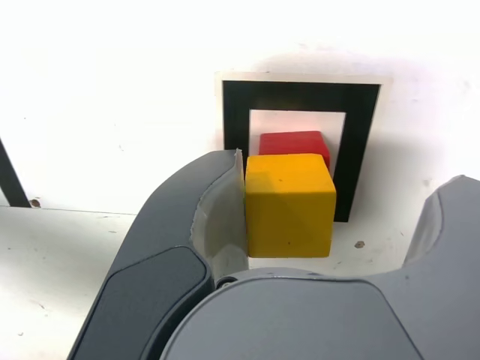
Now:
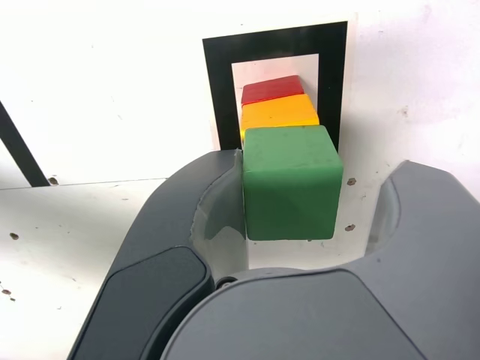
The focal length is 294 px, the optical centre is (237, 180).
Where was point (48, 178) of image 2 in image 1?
[30, 200]
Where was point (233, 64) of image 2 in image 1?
[252, 111]
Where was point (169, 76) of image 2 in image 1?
[179, 113]
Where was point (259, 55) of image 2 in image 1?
[281, 106]
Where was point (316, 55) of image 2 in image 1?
[343, 113]
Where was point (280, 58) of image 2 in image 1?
[304, 111]
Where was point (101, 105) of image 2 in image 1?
[101, 133]
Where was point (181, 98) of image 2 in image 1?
[190, 138]
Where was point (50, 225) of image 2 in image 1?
[25, 247]
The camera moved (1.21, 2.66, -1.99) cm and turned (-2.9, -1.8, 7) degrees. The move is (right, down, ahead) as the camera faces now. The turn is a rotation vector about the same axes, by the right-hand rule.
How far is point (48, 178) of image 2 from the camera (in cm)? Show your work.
Same point in image 1: (30, 200)
Lens distortion: small
Without the rotation = (30, 200) rotated by (2.9, 1.8, -7) degrees = (47, 209)
Shift in y = 209 - 178 = 31 px
Pixels from centre = 209 - 180 = 29 px
Depth = (focal length * move down - pixels from centre * move ahead) / shift = (294 * 2.66 - 29 * (-1.99)) / 31 = (782.04 - (-57.71)) / 31 = 839.75 / 31 = 27.1 cm
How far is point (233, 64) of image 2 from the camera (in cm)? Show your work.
Same point in image 1: (252, 111)
Lens distortion: small
Without the rotation = (252, 111) rotated by (2.9, 1.8, -7) degrees = (252, 93)
Shift in y = 93 - 64 = 29 px
Pixels from centre = 93 - 180 = -87 px
Depth = (focal length * move down - pixels from centre * move ahead) / shift = (294 * 2.66 - (-87) * (-1.99)) / 29 = (782.04 - 173.13) / 29 = 608.91 / 29 = 21.0 cm
